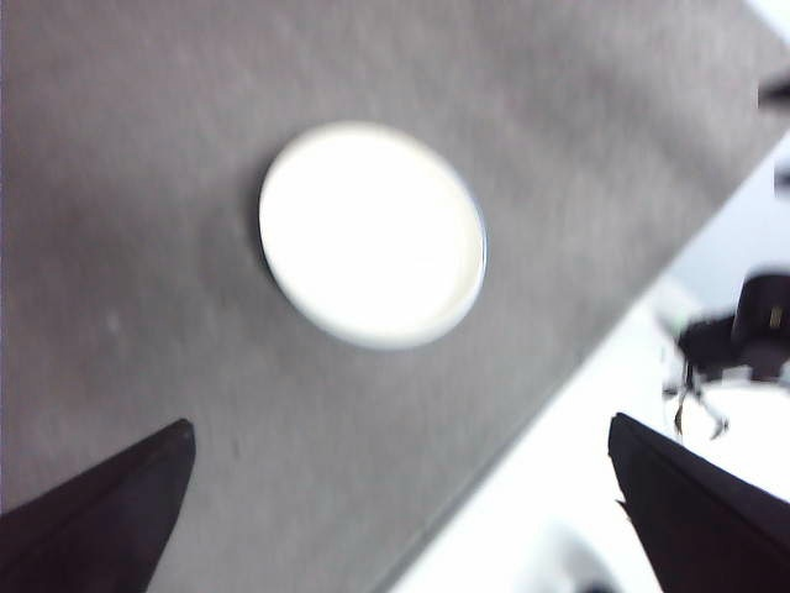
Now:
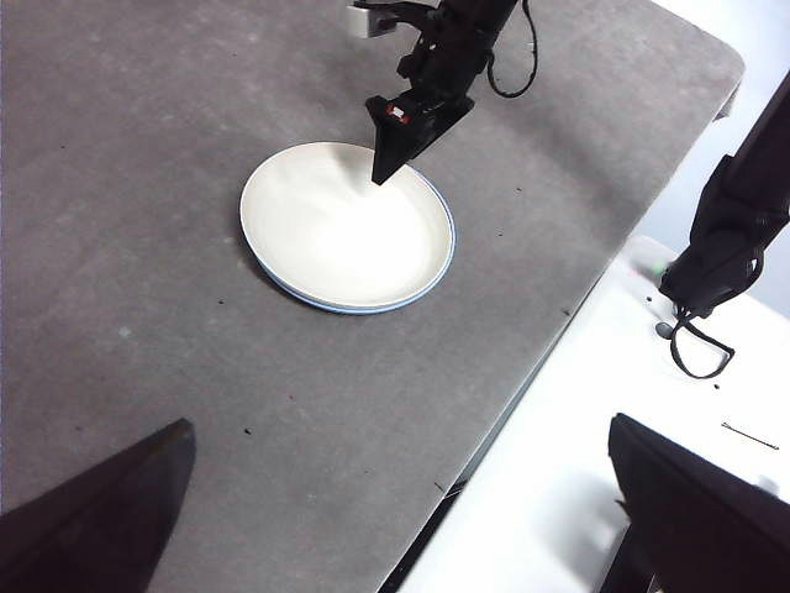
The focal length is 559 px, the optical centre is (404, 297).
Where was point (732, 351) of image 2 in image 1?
[726, 426]
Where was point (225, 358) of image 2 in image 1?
[225, 368]
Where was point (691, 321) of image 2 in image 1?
[697, 392]
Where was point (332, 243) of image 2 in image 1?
[355, 248]
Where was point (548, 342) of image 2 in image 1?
[555, 391]
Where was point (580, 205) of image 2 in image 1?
[617, 238]
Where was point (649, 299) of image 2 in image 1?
[663, 360]
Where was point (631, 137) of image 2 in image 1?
[684, 163]
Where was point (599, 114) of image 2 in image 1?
[658, 128]
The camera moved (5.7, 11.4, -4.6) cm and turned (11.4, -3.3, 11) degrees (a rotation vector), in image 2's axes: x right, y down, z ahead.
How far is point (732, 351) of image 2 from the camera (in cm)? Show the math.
Match in image 1: (726, 426)
Lens distortion: small
With the camera's turn undone = (726, 426) rotated by (-11.4, 3.3, -11) degrees = (823, 481)
Parallax in y = 481 − 351 = 130 px
Pixels from centre = 481 − 297 = 184 px
Depth = (focal length × move down − pixels from centre × move ahead) / parallax = (559 × 11.4 − 184 × (-4.6)) / 130 = (6372.6 − (-846.4)) / 130 = 7219 / 130 = 55.5 cm
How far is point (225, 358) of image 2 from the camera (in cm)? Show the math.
Match in image 1: (225, 368)
Lens distortion: small
With the camera's turn undone = (225, 368) rotated by (-11.4, 3.3, -11) degrees = (280, 514)
Parallax in y = 514 − 358 = 156 px
Pixels from centre = 514 − 297 = 217 px
Depth = (focal length × move down − pixels from centre × move ahead) / parallax = (559 × 11.4 − 217 × (-4.6)) / 156 = (6372.6 − (-998.2)) / 156 = 7370.8 / 156 = 47.2 cm
